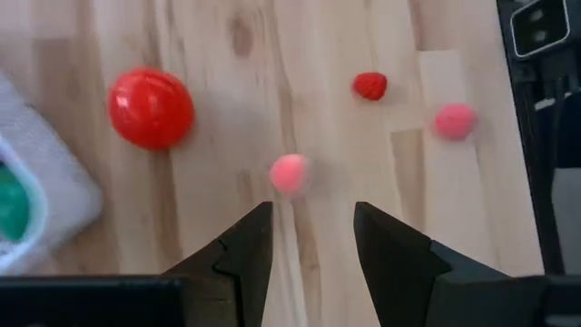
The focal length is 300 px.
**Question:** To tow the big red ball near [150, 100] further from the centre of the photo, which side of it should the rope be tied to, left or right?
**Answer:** Left

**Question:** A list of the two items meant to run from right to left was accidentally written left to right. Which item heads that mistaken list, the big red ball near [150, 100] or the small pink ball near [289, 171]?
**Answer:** The big red ball

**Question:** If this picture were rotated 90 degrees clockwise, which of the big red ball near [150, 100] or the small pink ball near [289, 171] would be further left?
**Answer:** The small pink ball

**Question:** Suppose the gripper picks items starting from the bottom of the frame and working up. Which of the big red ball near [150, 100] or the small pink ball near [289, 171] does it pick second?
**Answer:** The big red ball

